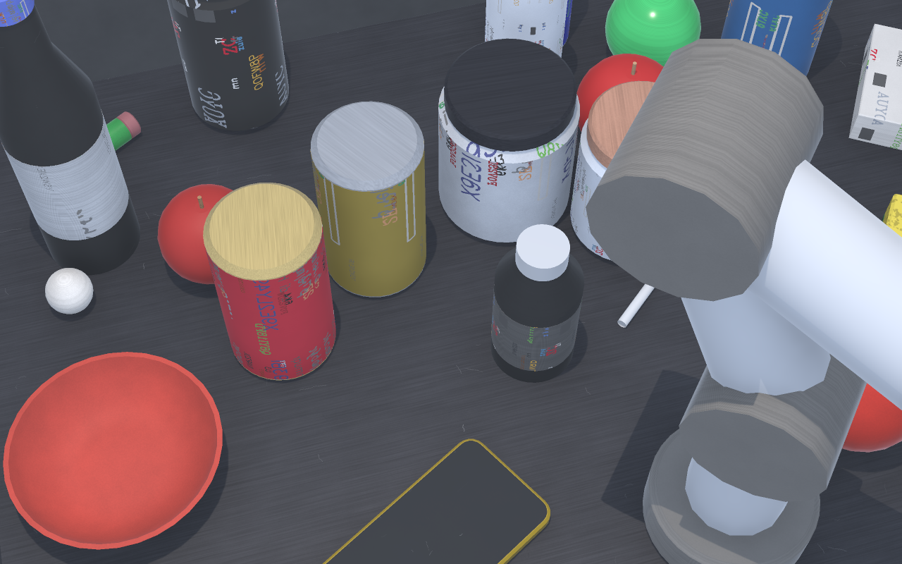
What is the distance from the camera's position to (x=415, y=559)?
756 mm

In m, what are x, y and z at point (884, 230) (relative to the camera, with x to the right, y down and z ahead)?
(0.176, -0.021, 0.542)

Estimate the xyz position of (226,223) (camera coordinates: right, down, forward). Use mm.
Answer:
(-124, -32, 741)

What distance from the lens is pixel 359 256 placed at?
32.14 inches

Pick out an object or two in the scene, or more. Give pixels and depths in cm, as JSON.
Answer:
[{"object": "bottle", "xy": [536, 306], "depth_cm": 75.8}]

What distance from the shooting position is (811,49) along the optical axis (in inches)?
36.31

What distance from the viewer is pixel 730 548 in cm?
73.2

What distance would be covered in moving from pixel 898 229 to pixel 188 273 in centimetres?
45.1

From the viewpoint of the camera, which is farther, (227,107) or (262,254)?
(227,107)

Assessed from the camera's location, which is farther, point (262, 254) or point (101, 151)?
point (101, 151)

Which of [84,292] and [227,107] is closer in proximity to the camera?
[84,292]

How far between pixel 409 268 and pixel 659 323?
16.2cm

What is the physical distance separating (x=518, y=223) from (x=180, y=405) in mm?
240

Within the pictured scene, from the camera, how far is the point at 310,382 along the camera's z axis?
82.6 centimetres

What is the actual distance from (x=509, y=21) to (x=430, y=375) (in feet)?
0.766

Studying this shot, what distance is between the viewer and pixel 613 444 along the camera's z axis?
80.4 centimetres

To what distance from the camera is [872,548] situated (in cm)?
76.9

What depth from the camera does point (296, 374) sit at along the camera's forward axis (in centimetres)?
81.9
